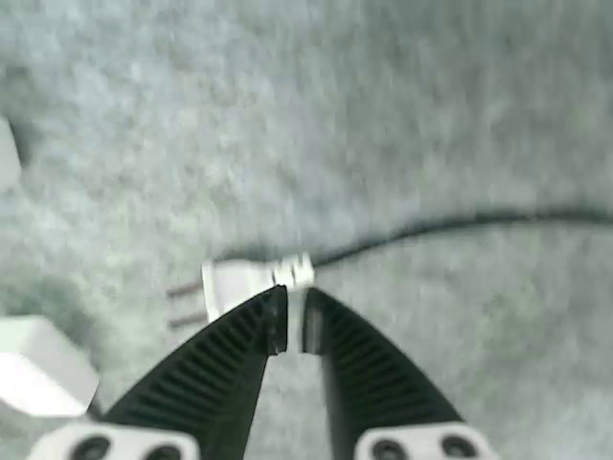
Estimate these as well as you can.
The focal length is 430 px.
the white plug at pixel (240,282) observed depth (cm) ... 17.0
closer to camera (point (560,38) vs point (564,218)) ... point (560,38)
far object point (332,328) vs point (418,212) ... point (418,212)
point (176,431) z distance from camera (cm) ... 7.7
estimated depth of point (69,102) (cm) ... 13.7
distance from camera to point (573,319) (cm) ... 18.0
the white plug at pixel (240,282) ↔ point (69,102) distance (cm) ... 8.5
